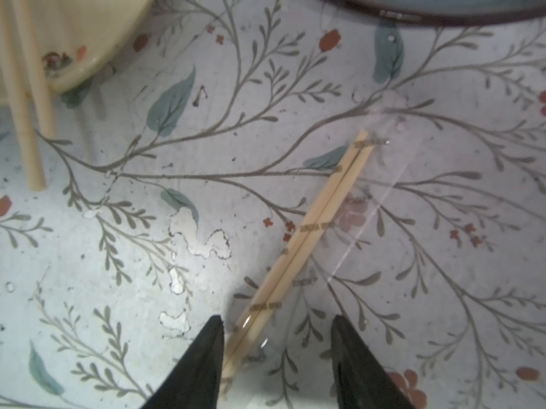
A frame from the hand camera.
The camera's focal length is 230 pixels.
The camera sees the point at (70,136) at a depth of 4.3 inches.
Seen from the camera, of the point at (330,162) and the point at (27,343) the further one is the point at (27,343).
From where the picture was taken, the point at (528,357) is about 3.6 inches away.
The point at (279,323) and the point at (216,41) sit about 4.7 inches from each other.
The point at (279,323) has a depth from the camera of 4.0 inches.
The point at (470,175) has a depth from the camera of 3.6 inches.
